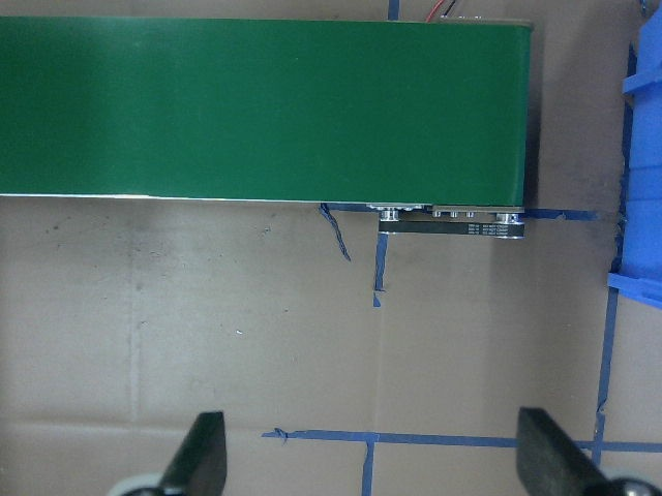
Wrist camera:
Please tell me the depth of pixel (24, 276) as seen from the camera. Roughly 48.8 cm.
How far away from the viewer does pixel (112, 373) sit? Roughly 49.6 cm.
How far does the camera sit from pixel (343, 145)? Roughly 40.6 cm.
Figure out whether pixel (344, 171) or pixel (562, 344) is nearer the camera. Pixel (344, 171).
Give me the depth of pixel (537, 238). Roughly 48.2 cm.
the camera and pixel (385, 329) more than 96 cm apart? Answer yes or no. No.
